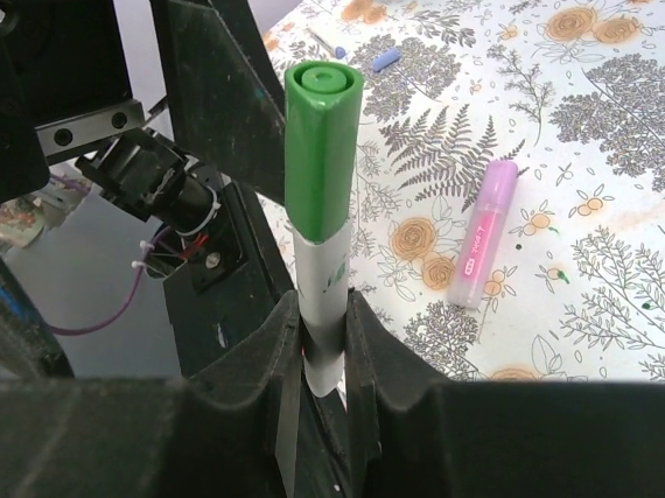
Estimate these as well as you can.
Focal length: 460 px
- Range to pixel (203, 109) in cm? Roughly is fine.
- 14 centimetres.
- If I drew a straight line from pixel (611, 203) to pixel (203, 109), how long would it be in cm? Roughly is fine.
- 29 centimetres.
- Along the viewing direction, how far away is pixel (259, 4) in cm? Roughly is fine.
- 68 centimetres.
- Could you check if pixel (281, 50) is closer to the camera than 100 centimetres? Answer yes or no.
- Yes.
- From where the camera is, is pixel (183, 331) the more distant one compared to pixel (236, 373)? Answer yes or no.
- Yes.
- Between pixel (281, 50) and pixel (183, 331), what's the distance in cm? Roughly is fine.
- 40 centimetres.
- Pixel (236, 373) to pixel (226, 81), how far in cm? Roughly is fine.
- 9 centimetres.
